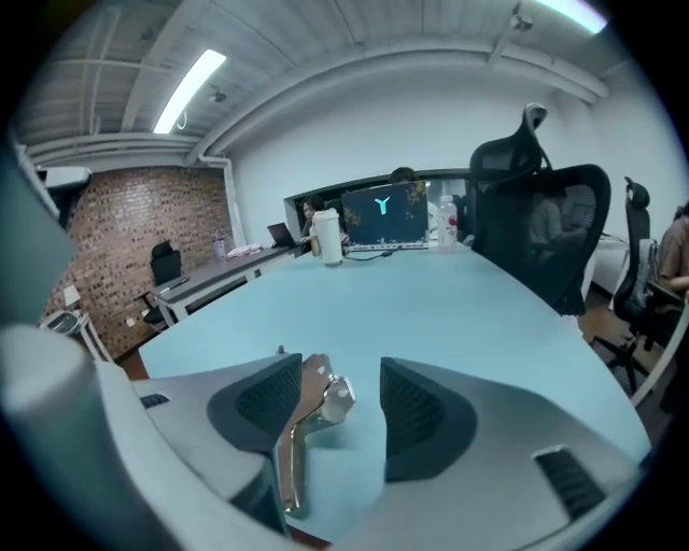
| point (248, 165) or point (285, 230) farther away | Point (248, 165) |
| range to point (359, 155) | 1.66 metres |
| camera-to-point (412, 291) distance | 0.33 metres |
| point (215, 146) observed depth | 1.60 metres |
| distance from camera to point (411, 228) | 0.62 metres |
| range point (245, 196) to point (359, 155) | 1.87 metres |
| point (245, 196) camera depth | 2.26 metres |
